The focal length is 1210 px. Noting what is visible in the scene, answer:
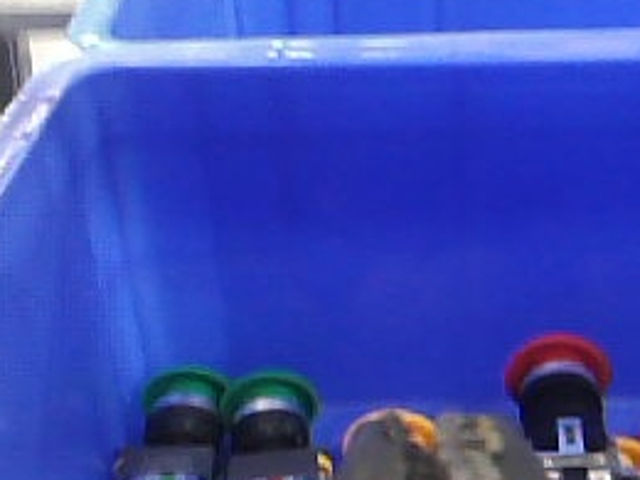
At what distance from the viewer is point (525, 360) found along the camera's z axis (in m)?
0.432

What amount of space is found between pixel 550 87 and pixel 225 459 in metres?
0.180

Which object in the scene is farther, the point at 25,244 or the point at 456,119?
the point at 456,119

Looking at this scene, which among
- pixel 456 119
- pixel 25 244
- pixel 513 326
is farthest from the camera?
pixel 513 326

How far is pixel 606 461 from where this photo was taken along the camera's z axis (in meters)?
0.386

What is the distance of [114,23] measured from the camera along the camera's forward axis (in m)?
0.468

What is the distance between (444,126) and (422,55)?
2.7 cm

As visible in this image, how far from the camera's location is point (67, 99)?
0.409 m

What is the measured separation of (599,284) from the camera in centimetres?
45.2

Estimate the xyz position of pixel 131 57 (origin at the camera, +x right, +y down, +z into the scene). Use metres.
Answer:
(-0.064, -0.063, 0.425)

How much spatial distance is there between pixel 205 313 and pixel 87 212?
0.067 metres

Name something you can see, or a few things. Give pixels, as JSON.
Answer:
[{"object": "orange cap", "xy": [419, 429]}]

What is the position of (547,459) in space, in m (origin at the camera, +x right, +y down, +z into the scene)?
(0.074, 0.071, 0.390)

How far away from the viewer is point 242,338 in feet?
1.552

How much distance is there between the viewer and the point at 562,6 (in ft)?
2.257

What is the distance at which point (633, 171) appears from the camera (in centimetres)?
42.6

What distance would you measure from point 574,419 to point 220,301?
0.468 ft
